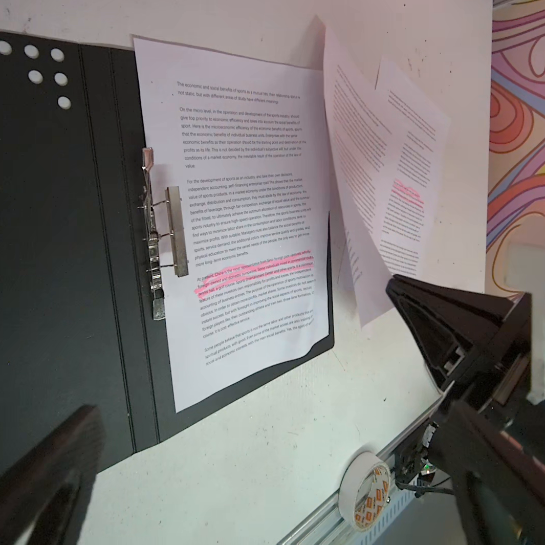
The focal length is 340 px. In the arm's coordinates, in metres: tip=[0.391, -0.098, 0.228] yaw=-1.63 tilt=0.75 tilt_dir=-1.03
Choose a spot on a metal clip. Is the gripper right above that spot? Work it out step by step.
Metal clip: pixel (178, 243)
Going straight down, the gripper lands at: (91, 289)
Offset right in the picture ≈ 0.058 m
Offset up in the picture ≈ 0.032 m
Picture right, in the arm's axes = (cos(yaw), sin(yaw)) = (cos(-1.63), sin(-1.63)) = (-0.059, -0.998)
Picture up, in the arm's axes = (-sin(yaw), cos(yaw)) = (0.998, -0.059)
Move = offset right · picture right + offset up · picture up = 0.058 · (-0.059, -0.998) + 0.032 · (0.998, -0.059) = (0.029, -0.060) m
Target = tip + move = (0.391, -0.098) + (0.029, -0.060) = (0.420, -0.158) m
Length of the move = √(0.029² + (-0.060)²) = 0.067 m
Lined up (within 0.02 m)? 0.067 ≥ 0.02, so no
